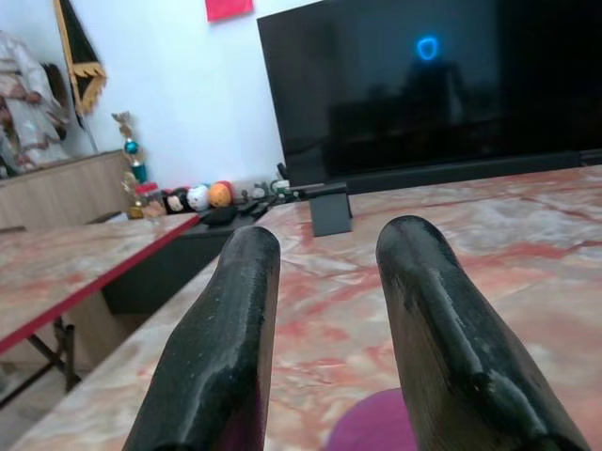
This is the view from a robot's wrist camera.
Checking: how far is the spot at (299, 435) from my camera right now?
26.9 centimeters.

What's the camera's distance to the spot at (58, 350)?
97.5 centimeters.

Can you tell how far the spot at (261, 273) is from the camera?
8.2 centimeters.

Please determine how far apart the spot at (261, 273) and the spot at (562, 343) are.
31.9 centimeters.

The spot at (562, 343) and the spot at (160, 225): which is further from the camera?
The spot at (160, 225).

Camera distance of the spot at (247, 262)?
8.5 centimeters.

